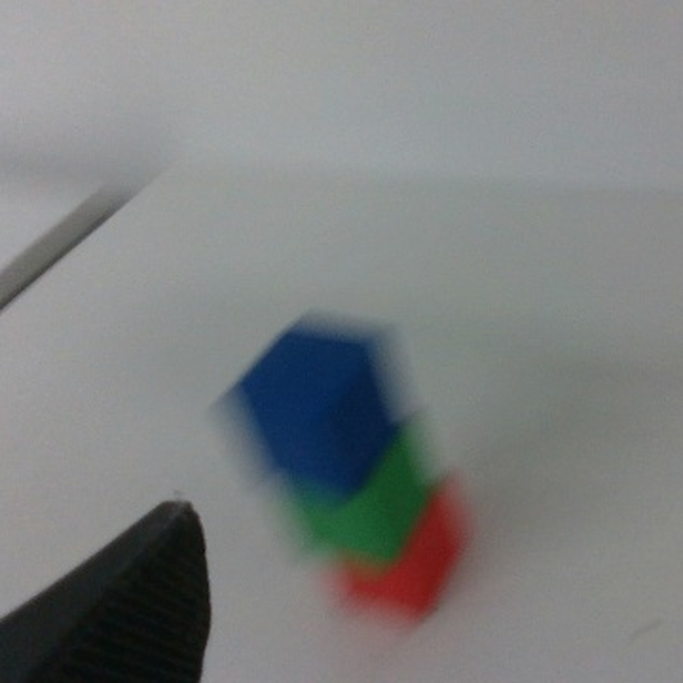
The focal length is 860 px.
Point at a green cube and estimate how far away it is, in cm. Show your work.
Position in the image: (359, 524)
Opposite edges: (309, 539), (424, 481)
Size in the image = sqrt((424 - 309)^2 + (539 - 481)^2) = 129 px
Physical size: about 6.2 cm
Distance from the camera = focal length * physical size / size in the image = 860 * 6.2 / 129 = 41.3 cm
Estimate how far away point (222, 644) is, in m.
0.437
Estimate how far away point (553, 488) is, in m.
0.459
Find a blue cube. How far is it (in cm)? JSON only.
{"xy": [310, 389], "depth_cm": 34.1}
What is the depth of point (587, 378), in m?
0.516
